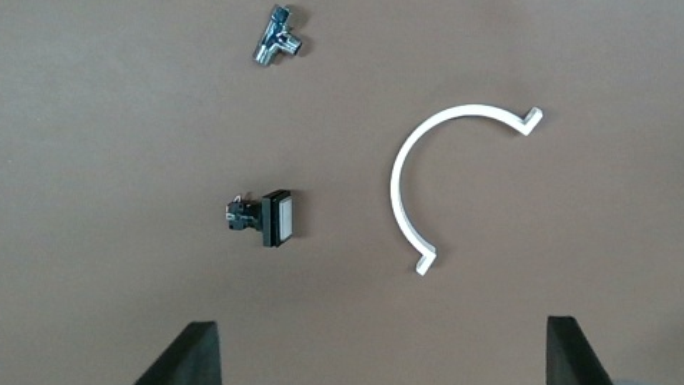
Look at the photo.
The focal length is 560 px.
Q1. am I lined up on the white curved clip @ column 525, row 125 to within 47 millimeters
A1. no

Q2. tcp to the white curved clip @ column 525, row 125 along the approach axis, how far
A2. 37 centimeters

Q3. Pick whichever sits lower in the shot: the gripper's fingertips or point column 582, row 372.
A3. point column 582, row 372

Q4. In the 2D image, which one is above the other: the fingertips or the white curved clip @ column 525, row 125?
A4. the white curved clip @ column 525, row 125

